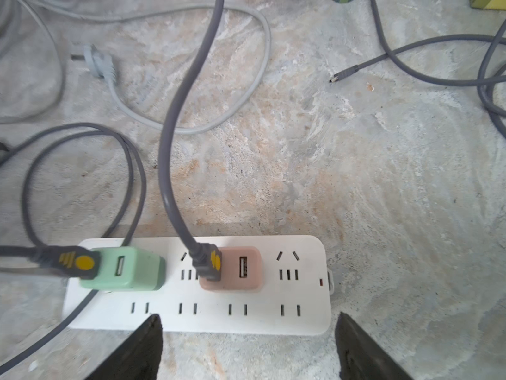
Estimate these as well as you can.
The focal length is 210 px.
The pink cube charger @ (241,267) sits 0.048 meters from the gripper's fingertips.
